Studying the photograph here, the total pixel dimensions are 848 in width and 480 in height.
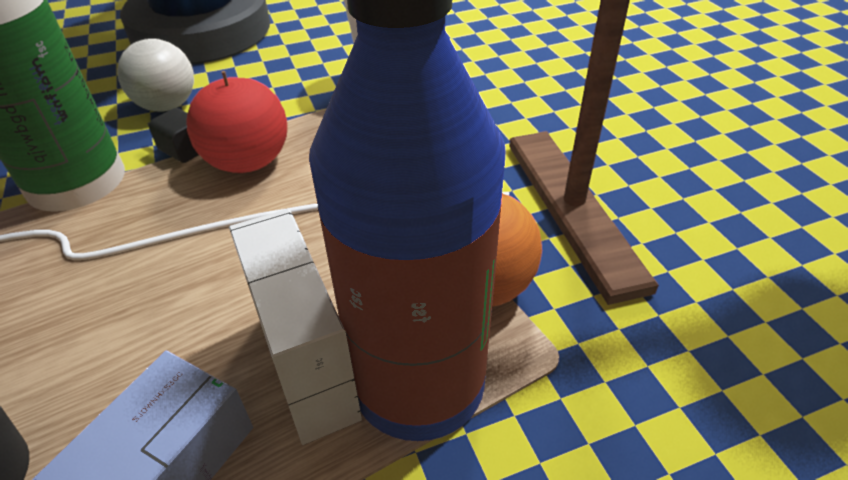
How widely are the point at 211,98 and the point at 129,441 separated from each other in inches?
9.05

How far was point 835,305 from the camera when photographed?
0.338m

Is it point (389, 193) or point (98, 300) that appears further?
point (98, 300)

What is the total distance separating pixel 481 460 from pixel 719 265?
0.639 ft

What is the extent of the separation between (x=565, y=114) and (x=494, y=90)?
0.220 ft

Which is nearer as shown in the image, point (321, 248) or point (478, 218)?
point (478, 218)

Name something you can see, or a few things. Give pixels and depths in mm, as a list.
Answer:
- box [298,325]: 241 mm
- plug [173,135]: 424 mm

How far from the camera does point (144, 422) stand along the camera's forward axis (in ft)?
0.826

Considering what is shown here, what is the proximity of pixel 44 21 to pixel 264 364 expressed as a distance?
0.781ft

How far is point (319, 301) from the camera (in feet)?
0.818

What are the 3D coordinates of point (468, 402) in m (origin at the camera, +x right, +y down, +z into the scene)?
(0.021, 0.075, 0.276)

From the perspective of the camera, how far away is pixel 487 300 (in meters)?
0.237

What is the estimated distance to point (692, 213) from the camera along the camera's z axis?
1.298 feet

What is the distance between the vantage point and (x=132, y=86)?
463 millimetres

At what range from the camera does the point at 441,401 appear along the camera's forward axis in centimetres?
26.0

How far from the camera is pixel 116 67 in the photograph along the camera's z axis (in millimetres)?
557

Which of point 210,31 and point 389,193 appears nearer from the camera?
point 389,193

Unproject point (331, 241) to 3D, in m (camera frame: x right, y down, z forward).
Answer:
(-0.032, 0.001, 0.209)
